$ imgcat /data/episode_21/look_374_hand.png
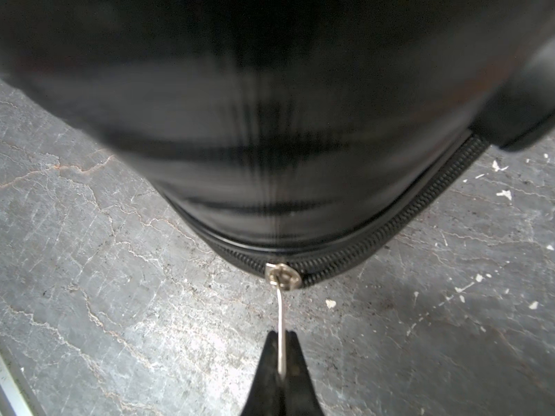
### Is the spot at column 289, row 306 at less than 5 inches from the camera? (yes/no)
No.

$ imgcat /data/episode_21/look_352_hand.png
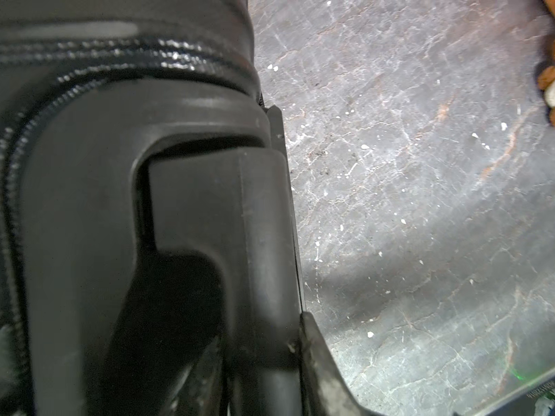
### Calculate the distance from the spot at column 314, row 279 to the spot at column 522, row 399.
13.2 inches.

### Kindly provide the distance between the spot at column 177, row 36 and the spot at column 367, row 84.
11.9 inches.

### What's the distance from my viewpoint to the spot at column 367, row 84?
12.0 inches.

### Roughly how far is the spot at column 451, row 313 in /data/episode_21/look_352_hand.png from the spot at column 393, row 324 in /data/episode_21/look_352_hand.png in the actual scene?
3.3 inches.

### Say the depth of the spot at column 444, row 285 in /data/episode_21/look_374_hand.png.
6.8 inches.

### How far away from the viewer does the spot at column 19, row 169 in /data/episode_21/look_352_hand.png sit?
2.3 inches.

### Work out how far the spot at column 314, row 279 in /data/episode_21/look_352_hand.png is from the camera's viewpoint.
11.7 inches.

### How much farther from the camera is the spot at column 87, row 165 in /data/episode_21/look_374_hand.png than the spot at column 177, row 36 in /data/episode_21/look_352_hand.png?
7.7 inches.

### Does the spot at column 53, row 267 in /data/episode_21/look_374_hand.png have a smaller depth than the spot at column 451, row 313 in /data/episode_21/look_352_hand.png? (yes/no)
Yes.

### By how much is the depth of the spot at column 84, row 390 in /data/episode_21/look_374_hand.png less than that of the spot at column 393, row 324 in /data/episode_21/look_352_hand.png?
5.2 inches.

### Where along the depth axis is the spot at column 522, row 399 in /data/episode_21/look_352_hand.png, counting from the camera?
13.6 inches.

